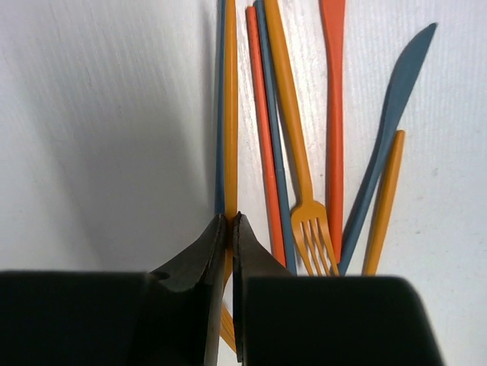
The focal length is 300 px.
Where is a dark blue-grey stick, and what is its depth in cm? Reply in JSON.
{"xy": [408, 65], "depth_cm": 16.3}
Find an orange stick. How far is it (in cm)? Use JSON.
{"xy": [254, 42], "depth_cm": 14.8}
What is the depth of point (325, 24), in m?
0.152
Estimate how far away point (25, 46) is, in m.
0.137
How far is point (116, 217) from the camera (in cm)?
16.7
